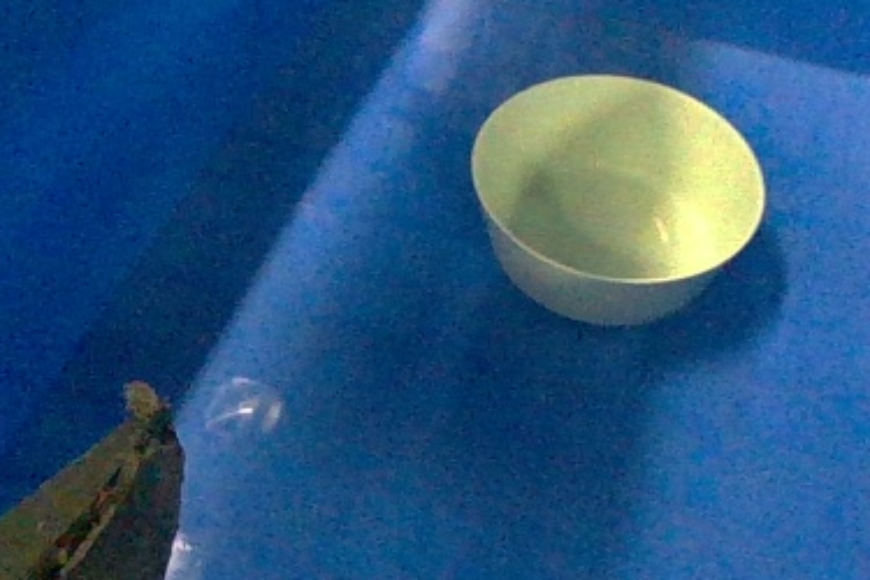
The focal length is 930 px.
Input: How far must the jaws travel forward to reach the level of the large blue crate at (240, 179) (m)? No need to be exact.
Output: About 0.31 m
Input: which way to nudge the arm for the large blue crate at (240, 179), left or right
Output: Left
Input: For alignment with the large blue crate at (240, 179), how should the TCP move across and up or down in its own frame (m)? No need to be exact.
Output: Left: 0.13 m, down: 0.12 m
